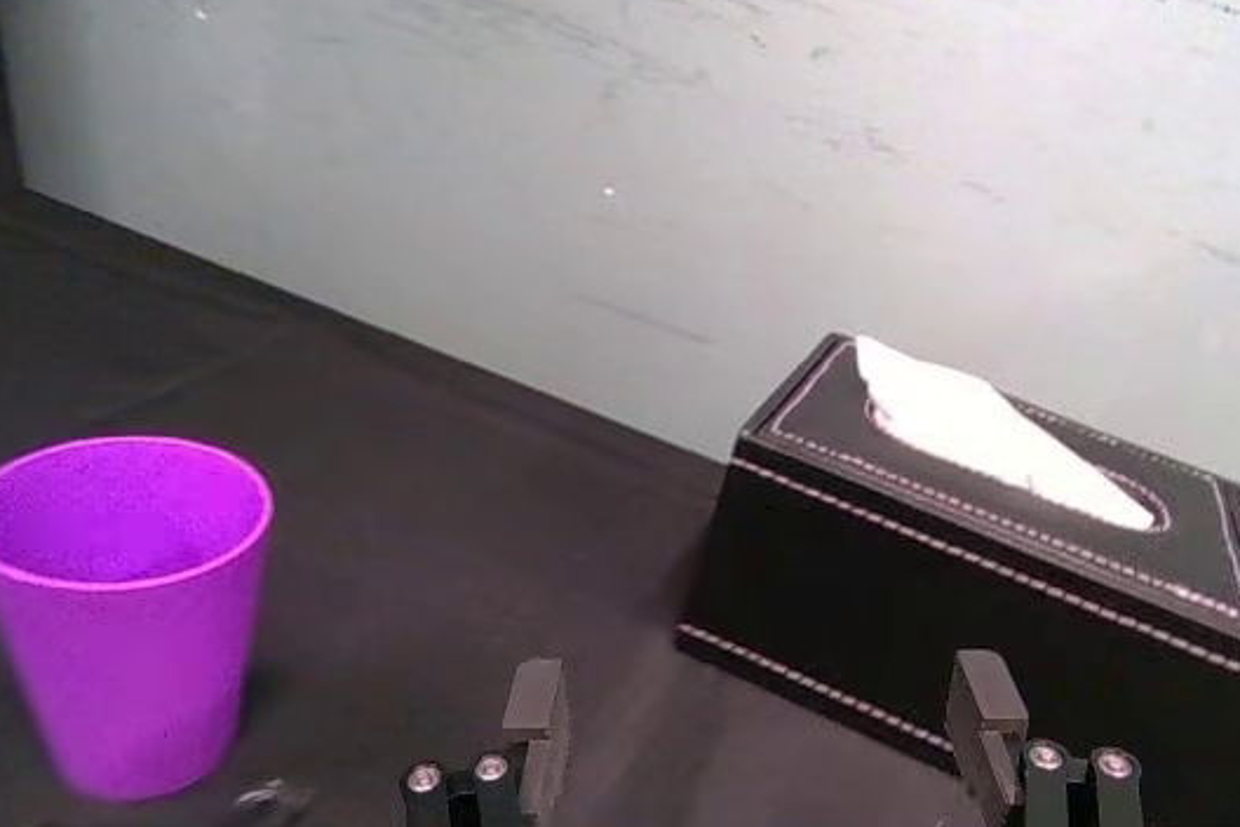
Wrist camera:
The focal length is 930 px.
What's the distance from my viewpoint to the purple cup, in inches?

10.0 inches.

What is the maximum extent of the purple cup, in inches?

3.6 inches.

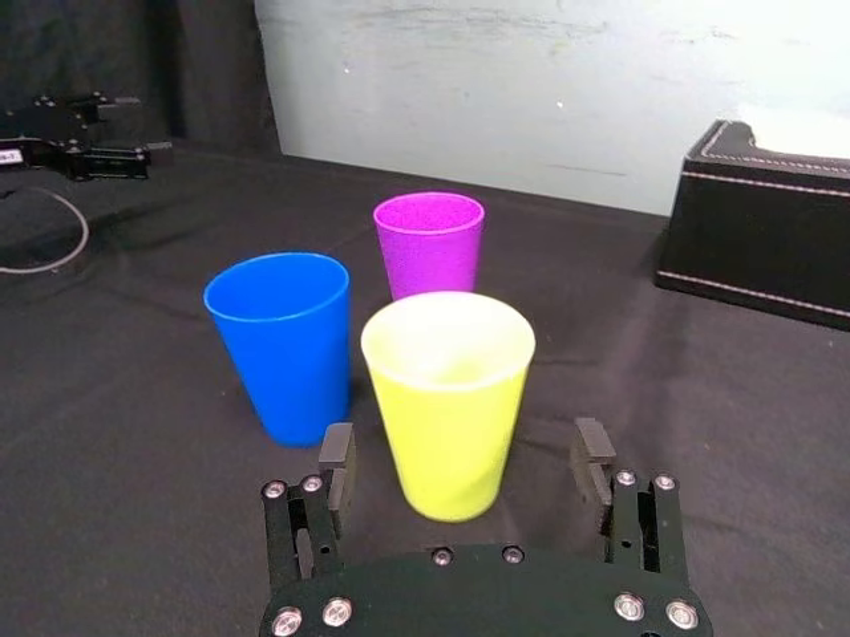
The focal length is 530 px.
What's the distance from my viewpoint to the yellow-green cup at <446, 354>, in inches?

8.9 inches.

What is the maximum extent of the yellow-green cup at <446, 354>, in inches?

3.6 inches.

